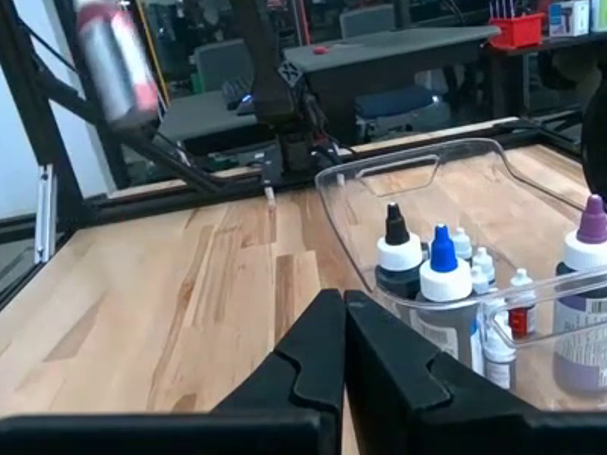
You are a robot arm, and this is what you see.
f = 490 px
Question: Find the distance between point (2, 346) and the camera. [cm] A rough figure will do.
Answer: 47 centimeters

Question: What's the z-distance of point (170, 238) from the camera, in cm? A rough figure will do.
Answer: 66 centimeters

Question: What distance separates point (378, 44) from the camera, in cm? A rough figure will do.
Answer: 133 centimeters

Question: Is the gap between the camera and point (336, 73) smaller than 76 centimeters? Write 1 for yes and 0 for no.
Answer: 0

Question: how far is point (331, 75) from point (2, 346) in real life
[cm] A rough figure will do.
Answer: 86 centimeters

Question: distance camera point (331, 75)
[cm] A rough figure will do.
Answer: 111 centimeters

